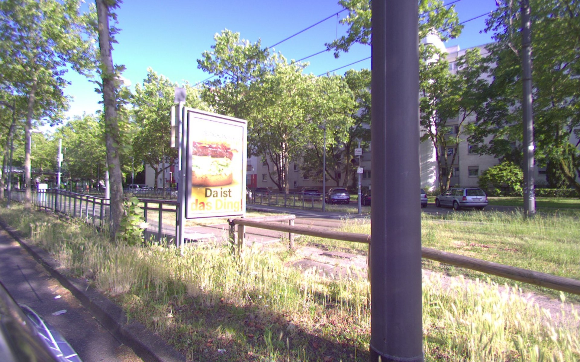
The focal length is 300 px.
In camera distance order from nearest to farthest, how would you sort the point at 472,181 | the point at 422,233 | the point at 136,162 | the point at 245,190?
the point at 245,190 < the point at 422,233 < the point at 472,181 < the point at 136,162

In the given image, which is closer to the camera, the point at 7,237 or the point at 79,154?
the point at 7,237

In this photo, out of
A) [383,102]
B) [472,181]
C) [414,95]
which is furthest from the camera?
[472,181]

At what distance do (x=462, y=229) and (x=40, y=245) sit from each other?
37.5 ft

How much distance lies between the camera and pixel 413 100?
1939 millimetres

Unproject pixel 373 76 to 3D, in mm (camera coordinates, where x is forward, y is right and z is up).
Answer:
(2061, 604, 689)

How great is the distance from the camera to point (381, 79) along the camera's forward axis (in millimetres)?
2059

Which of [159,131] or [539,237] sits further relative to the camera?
[159,131]

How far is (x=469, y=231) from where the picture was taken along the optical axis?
362 inches

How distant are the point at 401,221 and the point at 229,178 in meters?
7.58

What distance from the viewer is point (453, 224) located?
33.7 feet

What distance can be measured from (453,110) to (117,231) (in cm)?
3474

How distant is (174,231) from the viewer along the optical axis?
9.06 meters

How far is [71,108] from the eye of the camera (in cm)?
2548

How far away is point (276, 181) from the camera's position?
169 feet

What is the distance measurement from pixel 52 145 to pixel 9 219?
210ft

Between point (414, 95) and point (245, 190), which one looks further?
point (245, 190)

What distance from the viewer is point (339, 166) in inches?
1861

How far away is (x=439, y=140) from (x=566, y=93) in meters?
15.3

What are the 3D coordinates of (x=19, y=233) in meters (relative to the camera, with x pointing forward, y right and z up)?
(8.56, -7.56, -1.50)

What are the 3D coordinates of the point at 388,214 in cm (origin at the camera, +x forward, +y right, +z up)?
(1440, 491, -158)

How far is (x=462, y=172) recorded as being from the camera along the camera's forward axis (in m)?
38.5

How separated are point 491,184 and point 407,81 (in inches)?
1670
